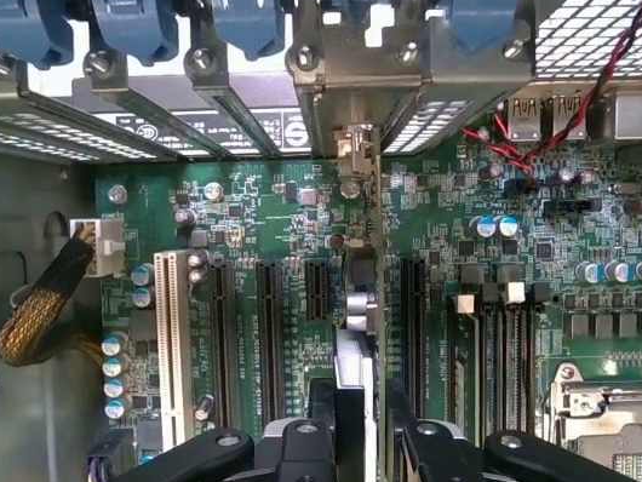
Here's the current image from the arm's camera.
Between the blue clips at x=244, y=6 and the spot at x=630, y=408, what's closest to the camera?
The blue clips at x=244, y=6.
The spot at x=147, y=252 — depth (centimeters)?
20.4 centimeters.
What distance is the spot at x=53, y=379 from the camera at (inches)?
7.2 inches.
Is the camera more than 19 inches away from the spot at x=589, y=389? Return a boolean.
False
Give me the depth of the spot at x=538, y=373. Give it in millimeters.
206 millimeters.
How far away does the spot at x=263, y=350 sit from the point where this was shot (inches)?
8.0 inches.
